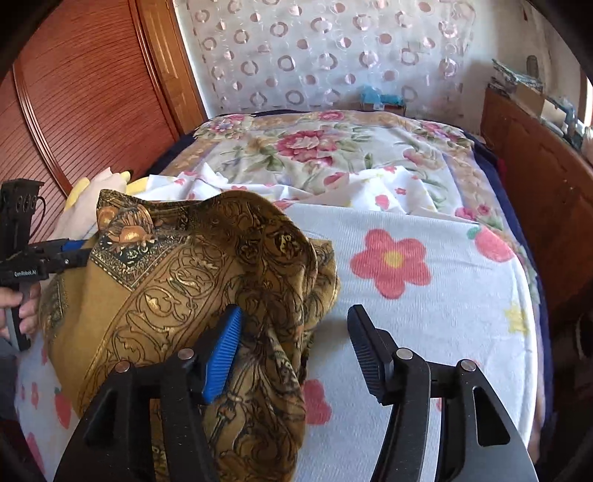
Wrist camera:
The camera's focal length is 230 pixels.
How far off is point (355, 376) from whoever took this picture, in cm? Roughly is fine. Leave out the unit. 13
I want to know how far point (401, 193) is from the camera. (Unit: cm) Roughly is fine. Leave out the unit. 58
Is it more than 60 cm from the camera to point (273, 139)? yes
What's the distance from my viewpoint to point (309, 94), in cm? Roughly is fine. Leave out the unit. 147
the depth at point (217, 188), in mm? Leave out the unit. 668
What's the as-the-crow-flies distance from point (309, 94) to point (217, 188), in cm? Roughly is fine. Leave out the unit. 135
